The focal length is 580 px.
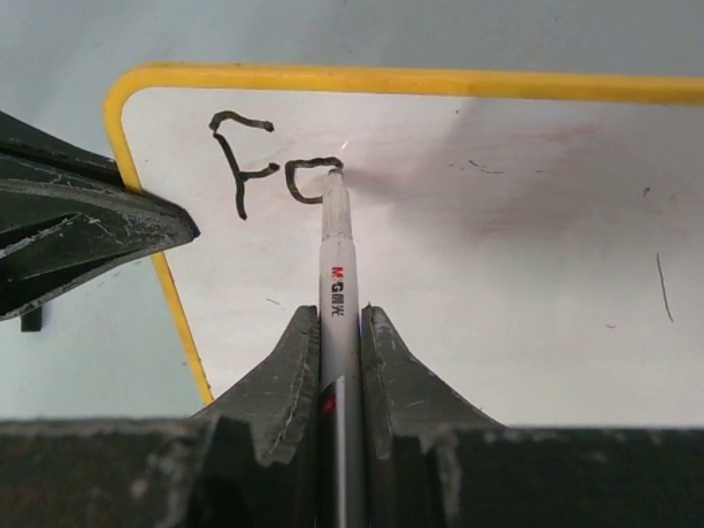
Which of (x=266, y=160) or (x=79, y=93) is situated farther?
(x=79, y=93)

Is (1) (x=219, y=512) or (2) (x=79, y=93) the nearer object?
(1) (x=219, y=512)

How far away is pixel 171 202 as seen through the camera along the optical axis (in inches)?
7.57

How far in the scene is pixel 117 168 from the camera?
7.49 inches

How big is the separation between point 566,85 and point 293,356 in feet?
0.34

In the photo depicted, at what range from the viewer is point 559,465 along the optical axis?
0.110 feet

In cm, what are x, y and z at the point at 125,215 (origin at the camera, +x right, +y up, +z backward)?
(-7.5, 1.6, -18.9)

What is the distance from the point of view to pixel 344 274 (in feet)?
0.47

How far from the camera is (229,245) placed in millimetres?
202

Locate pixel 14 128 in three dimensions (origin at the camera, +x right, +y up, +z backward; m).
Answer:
(-0.109, 0.044, -0.183)

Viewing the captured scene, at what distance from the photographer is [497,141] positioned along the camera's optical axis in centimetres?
16.5

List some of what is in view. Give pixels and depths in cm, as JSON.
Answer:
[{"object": "white marker", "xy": [335, 257], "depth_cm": 14.7}]

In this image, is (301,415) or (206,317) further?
(206,317)

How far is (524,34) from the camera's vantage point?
0.34 meters

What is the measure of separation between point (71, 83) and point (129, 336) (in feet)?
0.56

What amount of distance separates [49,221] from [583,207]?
171 mm

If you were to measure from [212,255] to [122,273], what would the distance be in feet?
0.55

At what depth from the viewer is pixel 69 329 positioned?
348 millimetres
